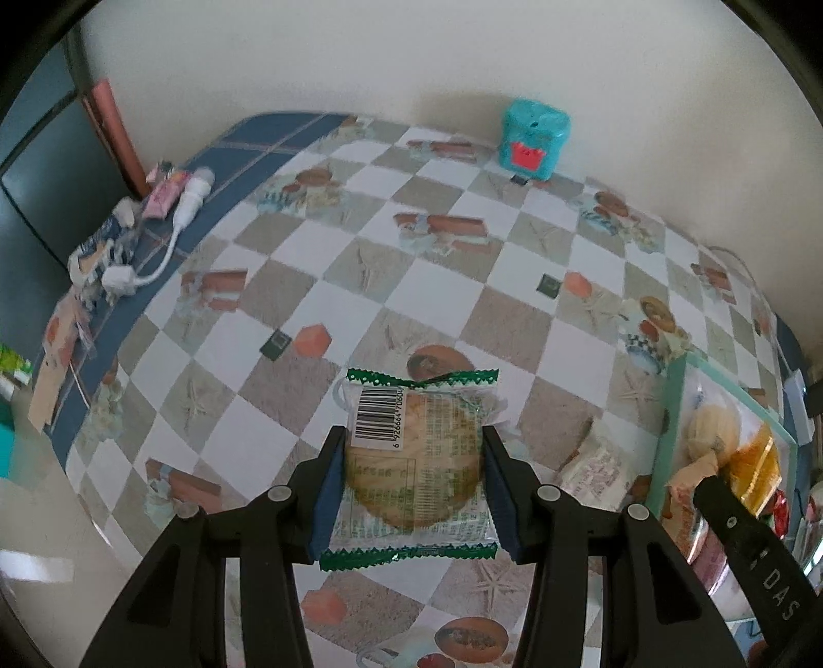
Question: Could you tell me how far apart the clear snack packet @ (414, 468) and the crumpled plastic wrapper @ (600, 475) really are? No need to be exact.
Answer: 170 mm.

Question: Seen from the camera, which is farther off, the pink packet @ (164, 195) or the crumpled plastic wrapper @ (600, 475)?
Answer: The pink packet.

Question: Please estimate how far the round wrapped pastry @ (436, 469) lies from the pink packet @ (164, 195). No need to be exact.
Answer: 504 mm.

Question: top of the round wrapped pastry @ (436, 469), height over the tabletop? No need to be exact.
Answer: 111 mm.

